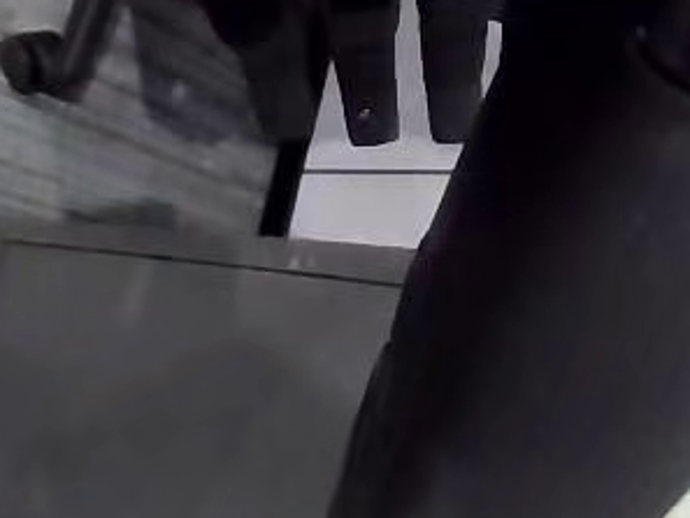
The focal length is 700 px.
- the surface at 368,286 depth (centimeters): 26.9
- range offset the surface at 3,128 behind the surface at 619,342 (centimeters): 71.3
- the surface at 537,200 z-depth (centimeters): 4.9
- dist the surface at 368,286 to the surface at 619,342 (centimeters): 21.9
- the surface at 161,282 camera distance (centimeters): 33.5
